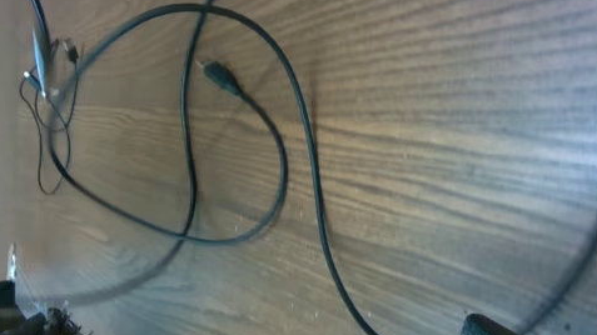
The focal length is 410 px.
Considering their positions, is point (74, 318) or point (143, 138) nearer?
point (143, 138)

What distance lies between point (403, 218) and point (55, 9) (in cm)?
65.6

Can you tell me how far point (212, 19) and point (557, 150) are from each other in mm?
281

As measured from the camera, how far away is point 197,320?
369 mm

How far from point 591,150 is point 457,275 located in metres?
0.084

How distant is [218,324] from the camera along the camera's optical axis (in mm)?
347

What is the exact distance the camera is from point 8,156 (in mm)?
784

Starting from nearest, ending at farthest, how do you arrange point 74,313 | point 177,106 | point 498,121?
point 498,121 < point 177,106 < point 74,313

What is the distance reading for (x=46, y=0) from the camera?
65.5cm

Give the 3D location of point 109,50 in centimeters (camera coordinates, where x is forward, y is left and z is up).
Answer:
(49.3, 23.4, 14.5)

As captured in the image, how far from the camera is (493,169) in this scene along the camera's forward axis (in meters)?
0.205

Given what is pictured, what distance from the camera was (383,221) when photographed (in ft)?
0.800

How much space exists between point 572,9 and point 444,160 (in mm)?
85

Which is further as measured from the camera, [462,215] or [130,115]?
[130,115]

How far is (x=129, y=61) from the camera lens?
457mm

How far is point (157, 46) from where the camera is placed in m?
0.416

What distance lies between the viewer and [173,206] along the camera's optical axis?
1.294 ft

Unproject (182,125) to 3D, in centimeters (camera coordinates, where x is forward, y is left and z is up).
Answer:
(38.4, 11.2, 4.0)

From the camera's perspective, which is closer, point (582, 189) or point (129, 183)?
point (582, 189)

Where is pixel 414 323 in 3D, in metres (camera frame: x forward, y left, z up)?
(0.230, -0.065, -0.088)

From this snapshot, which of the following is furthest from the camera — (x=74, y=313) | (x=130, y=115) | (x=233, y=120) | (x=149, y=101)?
(x=74, y=313)

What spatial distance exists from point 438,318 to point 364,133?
0.371 ft

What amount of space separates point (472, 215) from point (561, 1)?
10.4cm
